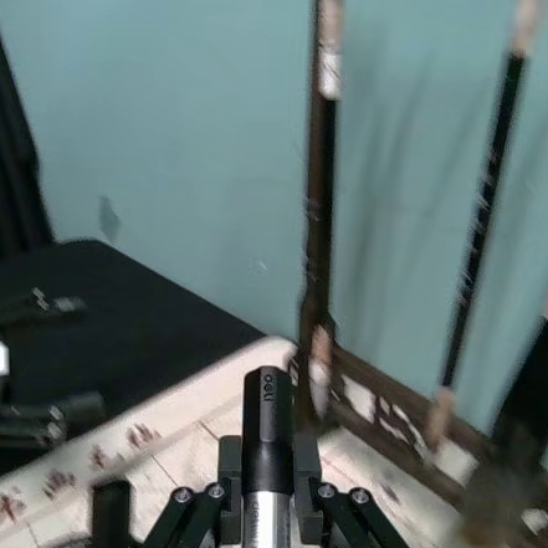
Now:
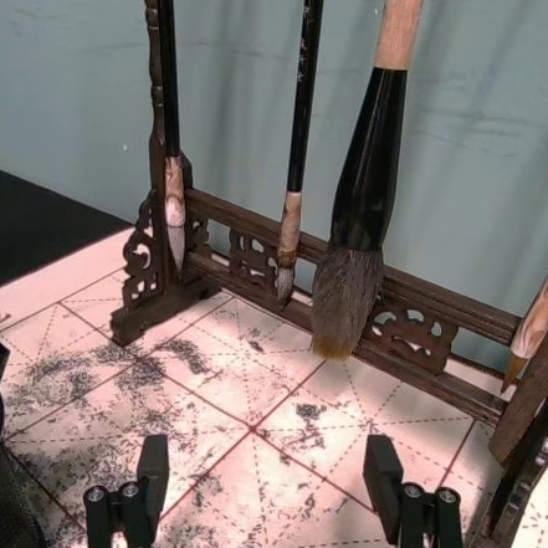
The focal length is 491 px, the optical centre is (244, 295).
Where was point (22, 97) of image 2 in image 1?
[172, 212]
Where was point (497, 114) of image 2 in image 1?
out of view
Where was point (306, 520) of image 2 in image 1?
out of view
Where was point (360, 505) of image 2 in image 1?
out of view
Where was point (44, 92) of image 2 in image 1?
[192, 210]
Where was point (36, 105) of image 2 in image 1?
[184, 219]
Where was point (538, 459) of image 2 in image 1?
out of view
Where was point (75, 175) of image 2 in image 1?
[214, 282]
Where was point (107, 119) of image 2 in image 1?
[248, 240]
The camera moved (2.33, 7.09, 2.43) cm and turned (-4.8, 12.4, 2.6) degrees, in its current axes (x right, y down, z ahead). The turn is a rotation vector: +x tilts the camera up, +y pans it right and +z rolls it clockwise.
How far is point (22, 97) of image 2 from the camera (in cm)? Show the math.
Match in image 1: (172, 212)
Lens distortion: small
Corrected for the turn = (172, 212) rotated by (4.8, -12.4, -2.6) degrees = (50, 169)
Parallax in y = 169 − 97 = 72 px
Pixels from centre = 169 − 295 = -126 px
Depth = (focal length × move down − pixels from centre × move ahead) ÷ parallax = (491 × 7.09 − (-126) × 2.43) ÷ 72 = (3481.19 − (-306.18)) ÷ 72 = 3787.37 ÷ 72 = 52.6 cm
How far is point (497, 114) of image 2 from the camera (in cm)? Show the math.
Match in image 1: out of view, so can't triangulate
Estimated depth ≈ 27.7 cm
